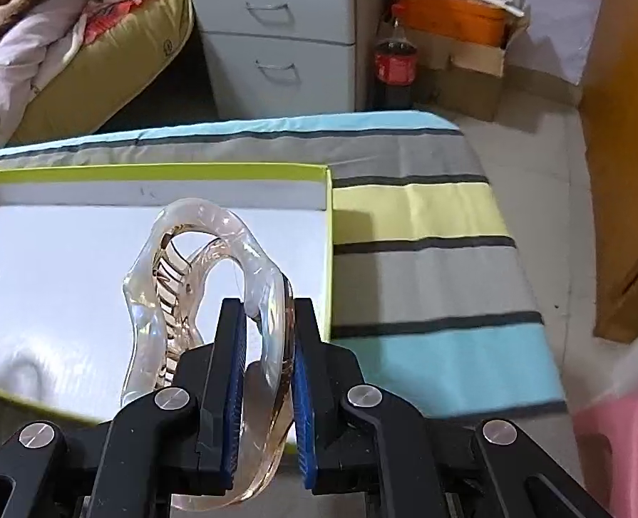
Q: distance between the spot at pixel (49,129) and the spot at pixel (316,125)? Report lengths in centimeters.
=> 60.6
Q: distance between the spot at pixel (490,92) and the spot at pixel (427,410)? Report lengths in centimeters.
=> 104.1
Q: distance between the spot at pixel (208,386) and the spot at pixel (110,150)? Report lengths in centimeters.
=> 28.2
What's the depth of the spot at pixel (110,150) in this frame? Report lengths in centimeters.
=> 30.4
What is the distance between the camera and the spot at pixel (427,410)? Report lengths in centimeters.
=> 19.3
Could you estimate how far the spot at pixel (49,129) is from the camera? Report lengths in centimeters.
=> 65.8
